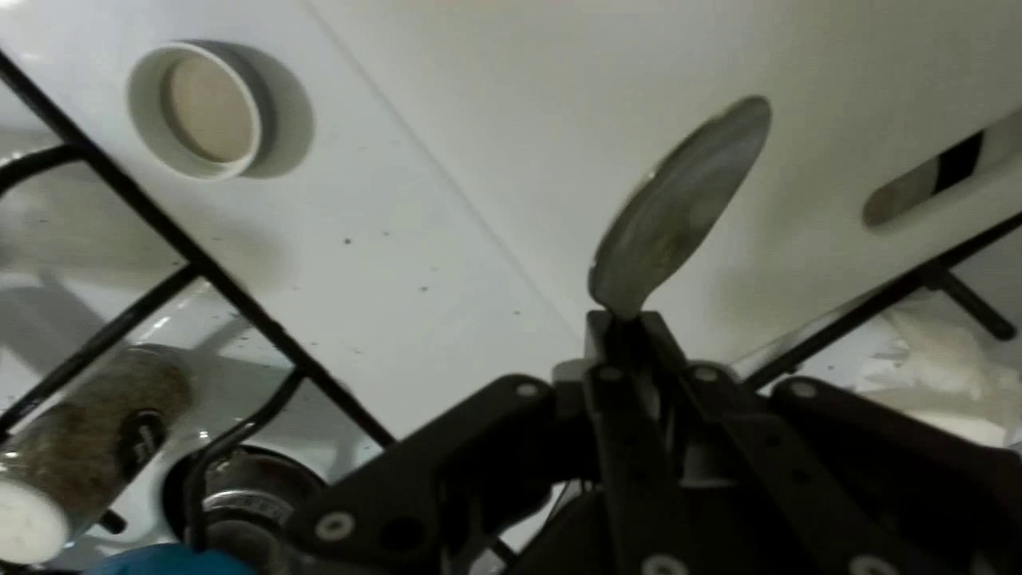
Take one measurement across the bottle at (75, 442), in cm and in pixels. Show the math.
Real size ≈ 4.2 cm
Endpoints: (47, 409), (118, 493)
Apparent size = √((118 − 47)² + (493 − 409)²) = 110 px
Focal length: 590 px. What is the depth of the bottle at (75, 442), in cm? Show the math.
Depth = focal length × real size ÷ apparent size = 590 × 4.2 ÷ 110 = 22.5 cm
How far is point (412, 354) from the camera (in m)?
0.239
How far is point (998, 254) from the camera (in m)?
0.221
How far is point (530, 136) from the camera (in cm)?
19.3
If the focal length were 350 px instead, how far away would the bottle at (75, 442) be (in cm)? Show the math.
Depth = focal length × real size ÷ apparent size = 350 × 4.2 ÷ 110 = 13.4 cm
